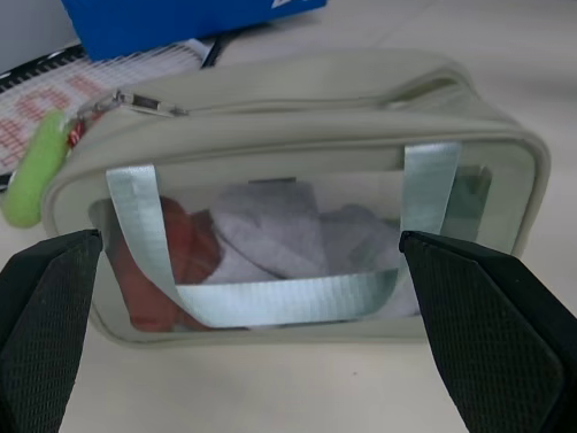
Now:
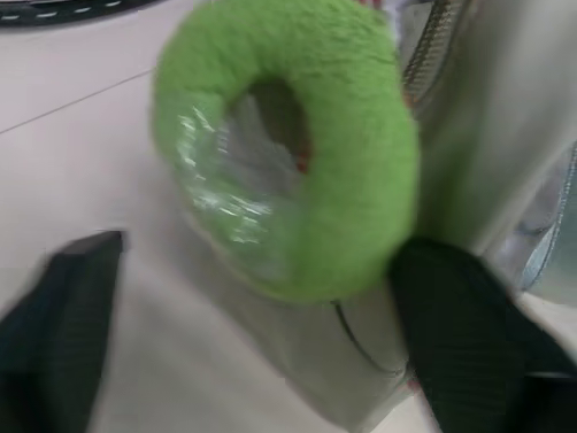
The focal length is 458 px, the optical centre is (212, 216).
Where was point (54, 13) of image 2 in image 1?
hidden
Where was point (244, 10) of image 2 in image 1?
moved
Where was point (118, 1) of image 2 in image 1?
hidden
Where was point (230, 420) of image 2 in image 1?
out of view
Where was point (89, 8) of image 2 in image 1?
hidden
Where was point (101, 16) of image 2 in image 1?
hidden
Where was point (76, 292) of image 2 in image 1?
on the gripper
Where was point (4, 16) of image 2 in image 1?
hidden
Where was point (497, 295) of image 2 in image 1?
on the gripper
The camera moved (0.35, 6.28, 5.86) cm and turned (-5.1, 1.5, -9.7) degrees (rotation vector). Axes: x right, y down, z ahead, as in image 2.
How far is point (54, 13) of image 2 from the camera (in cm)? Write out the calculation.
Same point in image 1: hidden, so can't triangulate
Estimated depth ≈ 37.0 cm
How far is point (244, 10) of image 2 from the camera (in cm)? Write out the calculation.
Same point in image 1: it moved, so can't triangulate
Estimated depth ≈ 8.7 cm
